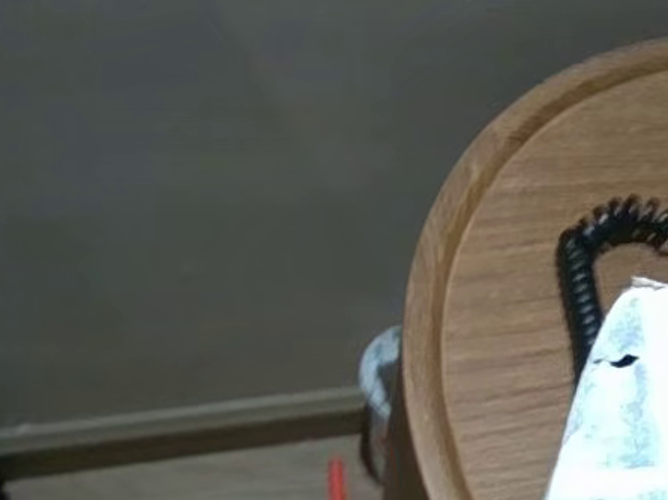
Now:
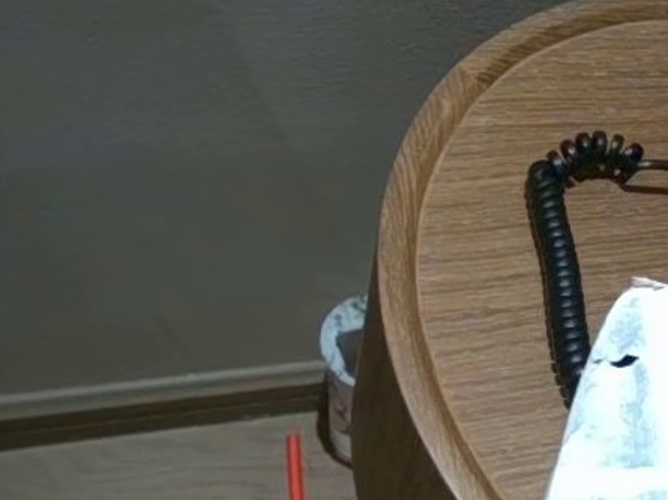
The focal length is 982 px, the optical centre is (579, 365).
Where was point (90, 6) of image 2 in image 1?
[125, 60]
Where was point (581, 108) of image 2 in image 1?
[616, 166]
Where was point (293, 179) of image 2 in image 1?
[331, 218]
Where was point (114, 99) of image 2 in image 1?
[152, 147]
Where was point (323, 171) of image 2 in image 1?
[361, 210]
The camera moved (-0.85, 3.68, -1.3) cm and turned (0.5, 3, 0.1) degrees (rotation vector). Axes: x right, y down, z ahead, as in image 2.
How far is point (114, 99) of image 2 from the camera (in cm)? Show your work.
Match in image 1: (152, 147)
Lens distortion: small
With the camera's turn undone = (152, 147) rotated by (-0.5, -3, -0.1) degrees = (90, 152)
Parallax in y = 152 - 99 = 53 px
Pixels from centre = 152 - 365 = -213 px
Depth = (focal length * move down - pixels from centre * move ahead) / parallax = (982 * 3.68 - (-213) * (-1.3)) / 53 = (3613.76 - 276.9) / 53 = 3336.86 / 53 = 63.0 cm
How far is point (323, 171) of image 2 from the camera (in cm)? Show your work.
Match in image 1: (361, 210)
Lens distortion: small
With the camera's turn undone = (361, 210) rotated by (-0.5, -3, -0.1) degrees = (306, 217)
Parallax in y = 217 - 171 = 46 px
Pixels from centre = 217 - 365 = -148 px
Depth = (focal length * move down - pixels from centre * move ahead) / parallax = (982 * 3.68 - (-148) * (-1.3)) / 46 = (3613.76 - 192.4) / 46 = 3421.36 / 46 = 74.4 cm
